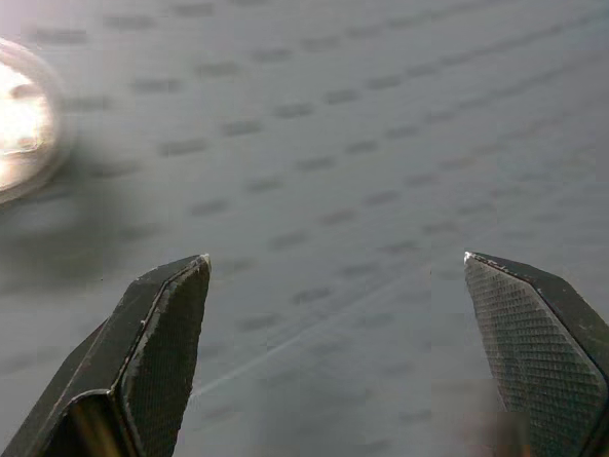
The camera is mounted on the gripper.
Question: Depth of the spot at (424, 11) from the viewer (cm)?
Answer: About 23.9 cm

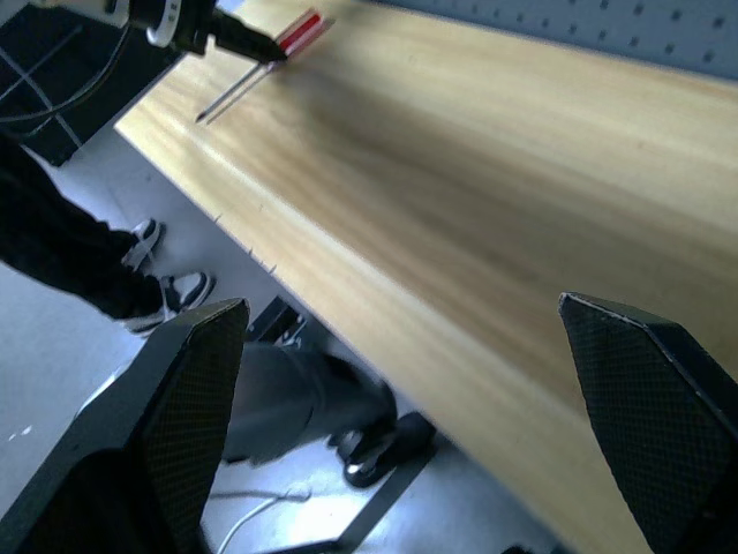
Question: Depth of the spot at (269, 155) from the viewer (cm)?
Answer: About 44.4 cm

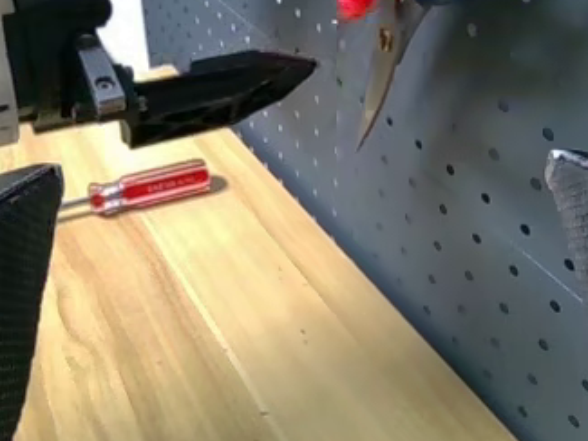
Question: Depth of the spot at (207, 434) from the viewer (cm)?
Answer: About 37.3 cm

